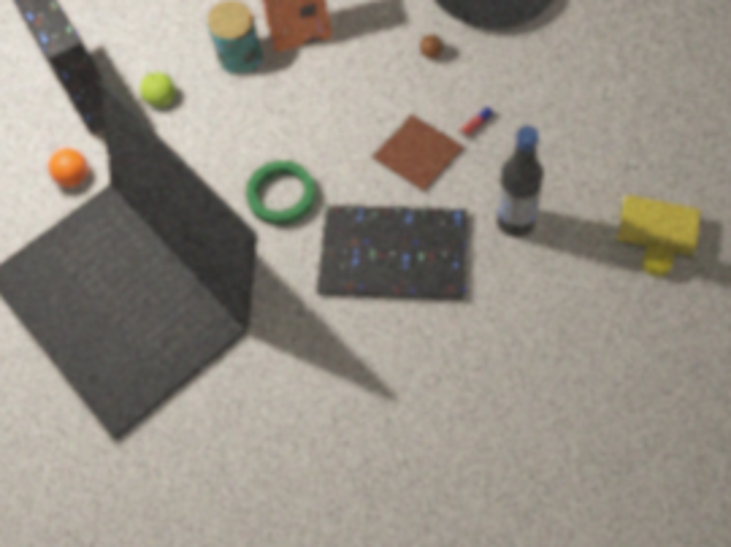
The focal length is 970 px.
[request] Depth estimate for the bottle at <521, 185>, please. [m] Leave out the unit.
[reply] 1.32
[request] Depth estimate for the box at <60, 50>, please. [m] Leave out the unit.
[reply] 1.41
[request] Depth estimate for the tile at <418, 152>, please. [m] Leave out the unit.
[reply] 1.52
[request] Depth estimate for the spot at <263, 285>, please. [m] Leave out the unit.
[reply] 1.44
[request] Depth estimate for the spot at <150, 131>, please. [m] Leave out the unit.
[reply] 1.32
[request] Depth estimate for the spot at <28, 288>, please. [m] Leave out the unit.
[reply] 1.45
